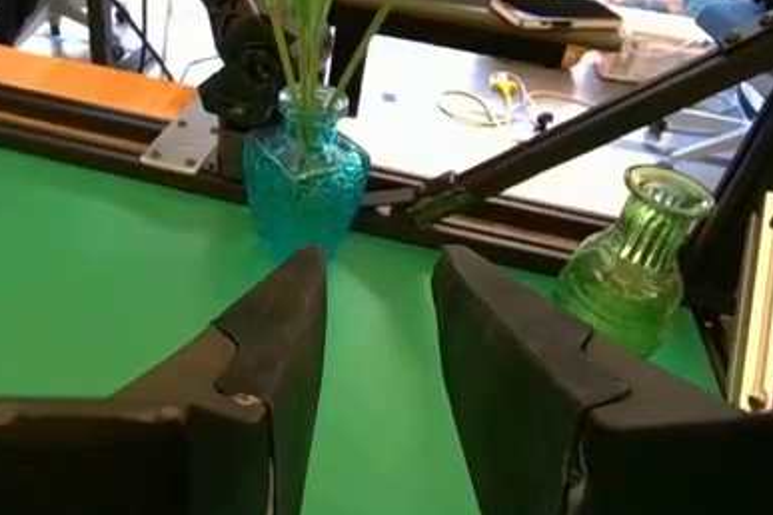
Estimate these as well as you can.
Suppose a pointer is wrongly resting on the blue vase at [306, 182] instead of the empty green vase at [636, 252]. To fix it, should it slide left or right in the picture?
right
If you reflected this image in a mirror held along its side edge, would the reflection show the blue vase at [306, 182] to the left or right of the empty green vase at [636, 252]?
right
